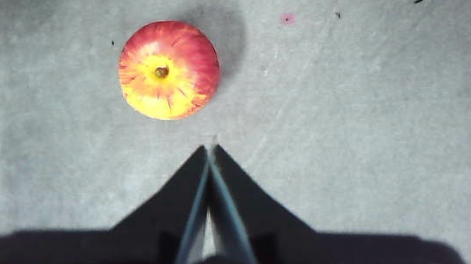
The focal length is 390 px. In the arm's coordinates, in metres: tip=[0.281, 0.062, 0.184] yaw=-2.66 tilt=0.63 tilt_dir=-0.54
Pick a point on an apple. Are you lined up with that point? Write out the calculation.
Apple: at (168, 68)
Where the gripper would land, going straight down: (292, 148)
Offset right in the picture ≈ -0.076 m
Offset up in the picture ≈ 0.055 m
Picture right, in the arm's axes = (cos(yaw), sin(yaw)) = (cos(-2.66), sin(-2.66)) = (-0.886, -0.463)
Picture up, in the arm's axes = (-sin(yaw), cos(yaw)) = (0.463, -0.886)
Move = offset right * picture right + offset up * picture up = -0.076 * (-0.886, -0.463) + 0.055 * (0.463, -0.886) = (0.093, -0.014) m
New position = tip + move = (0.281, 0.062) + (0.093, -0.014) = (0.374, 0.048) m
Length of the move = sqrt(0.093^2 + (-0.014)^2) = 0.094 m
Lined up (within 0.02 m)? 0.094 >= 0.02, so no
